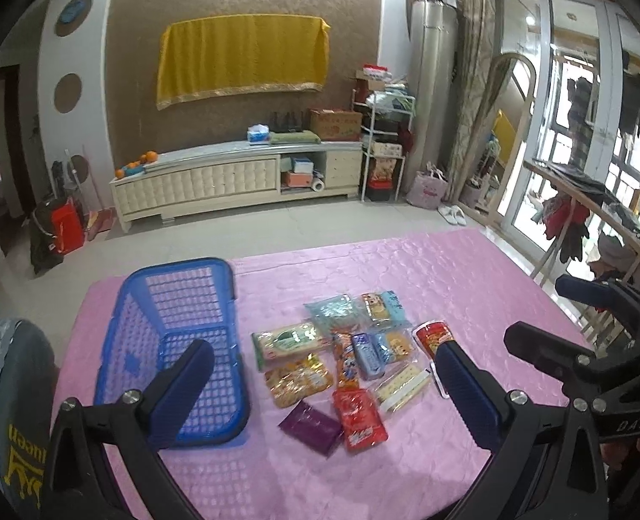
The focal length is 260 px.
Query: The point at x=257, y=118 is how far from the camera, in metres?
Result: 1.566 m.
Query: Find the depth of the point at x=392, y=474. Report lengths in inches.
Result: 8.9 in.
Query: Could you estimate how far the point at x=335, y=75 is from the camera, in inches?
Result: 59.6 in.
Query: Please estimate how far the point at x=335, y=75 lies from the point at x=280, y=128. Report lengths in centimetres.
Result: 56.7 cm.
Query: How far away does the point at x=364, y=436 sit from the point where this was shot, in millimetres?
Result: 268 mm.
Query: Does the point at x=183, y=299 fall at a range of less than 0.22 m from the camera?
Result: Nope.
